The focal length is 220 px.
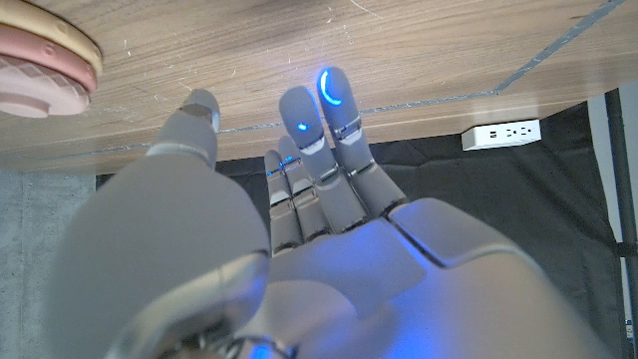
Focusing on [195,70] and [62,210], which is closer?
[195,70]

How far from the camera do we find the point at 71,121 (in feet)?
1.163

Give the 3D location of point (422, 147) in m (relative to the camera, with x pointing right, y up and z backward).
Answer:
(0.301, 0.096, -0.621)

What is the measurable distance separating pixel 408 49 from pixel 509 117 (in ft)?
1.357

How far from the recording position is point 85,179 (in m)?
0.843

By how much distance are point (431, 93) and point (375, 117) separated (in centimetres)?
10.7

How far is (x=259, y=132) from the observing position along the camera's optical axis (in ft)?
1.552

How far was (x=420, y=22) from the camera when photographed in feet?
0.654

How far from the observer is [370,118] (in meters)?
0.433

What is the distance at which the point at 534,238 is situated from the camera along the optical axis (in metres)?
0.552

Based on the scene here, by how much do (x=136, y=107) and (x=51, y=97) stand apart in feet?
0.529

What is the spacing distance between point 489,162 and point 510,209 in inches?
4.78

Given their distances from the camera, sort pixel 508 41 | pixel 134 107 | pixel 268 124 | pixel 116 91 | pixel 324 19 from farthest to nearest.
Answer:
pixel 268 124 > pixel 134 107 > pixel 116 91 > pixel 508 41 > pixel 324 19

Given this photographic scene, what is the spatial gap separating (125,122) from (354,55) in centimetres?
38.5

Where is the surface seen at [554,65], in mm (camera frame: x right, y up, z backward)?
(311, 142, -288)

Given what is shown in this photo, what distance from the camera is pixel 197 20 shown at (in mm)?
181

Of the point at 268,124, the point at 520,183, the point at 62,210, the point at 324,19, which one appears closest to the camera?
the point at 324,19

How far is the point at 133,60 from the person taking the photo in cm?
22.3

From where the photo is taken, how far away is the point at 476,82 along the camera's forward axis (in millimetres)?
318

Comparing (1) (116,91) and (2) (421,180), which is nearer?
(1) (116,91)

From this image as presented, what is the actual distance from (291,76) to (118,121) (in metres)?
0.311

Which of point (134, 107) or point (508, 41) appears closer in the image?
point (508, 41)

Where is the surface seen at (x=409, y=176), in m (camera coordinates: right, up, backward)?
(0.265, 0.022, -0.621)
